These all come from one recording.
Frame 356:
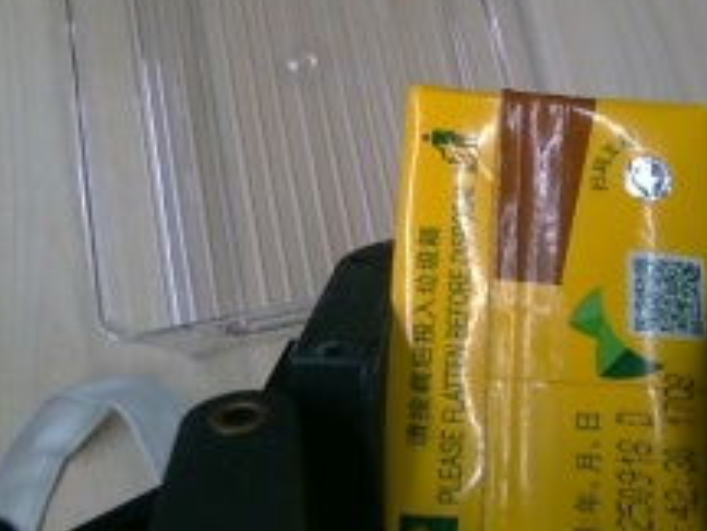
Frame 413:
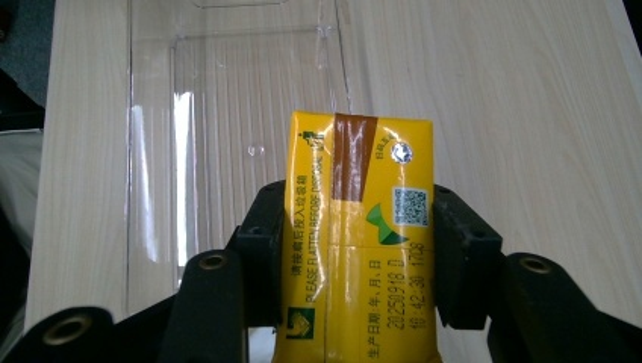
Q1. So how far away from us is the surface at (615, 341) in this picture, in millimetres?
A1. 46 mm

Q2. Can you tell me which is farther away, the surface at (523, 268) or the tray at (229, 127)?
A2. The tray at (229, 127)

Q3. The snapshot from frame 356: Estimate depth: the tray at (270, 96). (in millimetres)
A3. 345 mm

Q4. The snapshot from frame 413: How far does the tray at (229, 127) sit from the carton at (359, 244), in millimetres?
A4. 259 mm

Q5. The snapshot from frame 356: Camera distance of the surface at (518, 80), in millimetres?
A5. 338 mm

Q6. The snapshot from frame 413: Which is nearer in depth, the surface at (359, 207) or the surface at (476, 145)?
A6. The surface at (359, 207)

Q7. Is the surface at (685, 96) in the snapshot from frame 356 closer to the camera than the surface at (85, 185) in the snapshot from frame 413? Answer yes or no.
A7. No

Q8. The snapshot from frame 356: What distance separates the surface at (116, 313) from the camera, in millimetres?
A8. 329 mm

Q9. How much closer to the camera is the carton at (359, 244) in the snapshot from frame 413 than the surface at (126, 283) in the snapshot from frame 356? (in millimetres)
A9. 259 mm

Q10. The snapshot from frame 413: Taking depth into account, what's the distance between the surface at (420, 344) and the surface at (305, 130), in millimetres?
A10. 53 mm

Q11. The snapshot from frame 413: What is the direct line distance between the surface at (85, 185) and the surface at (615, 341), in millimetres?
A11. 345 mm

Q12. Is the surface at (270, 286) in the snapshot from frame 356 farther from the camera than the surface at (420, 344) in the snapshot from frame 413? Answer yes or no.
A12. Yes

